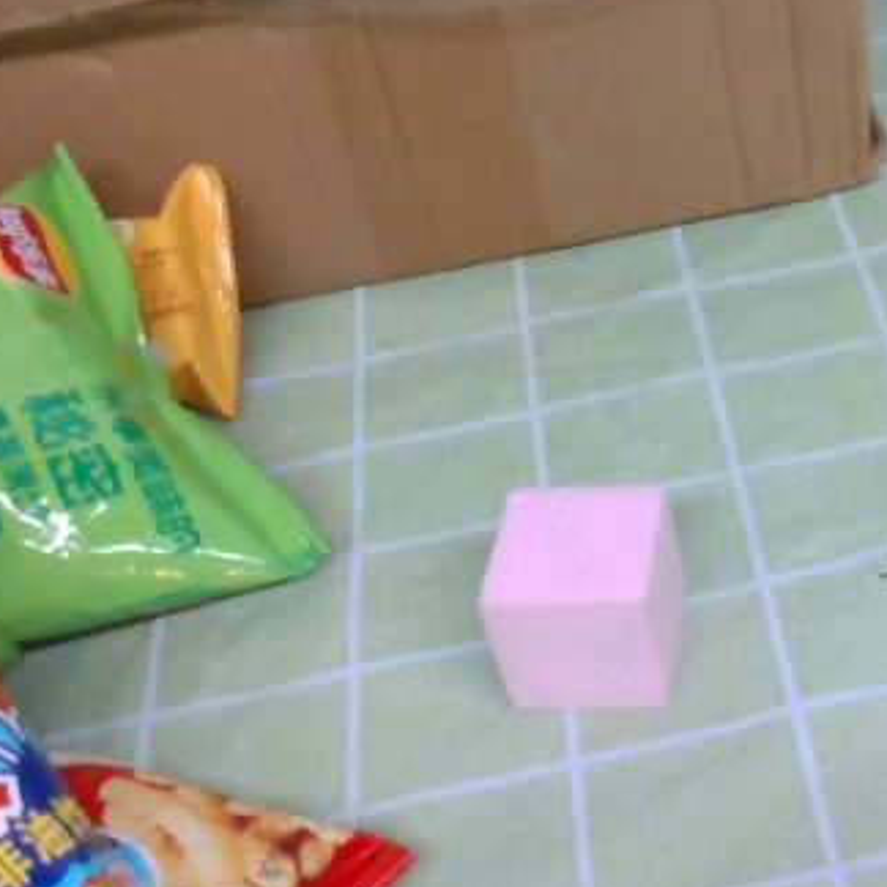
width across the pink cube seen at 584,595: 0.047 meters
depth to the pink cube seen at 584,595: 0.352 meters
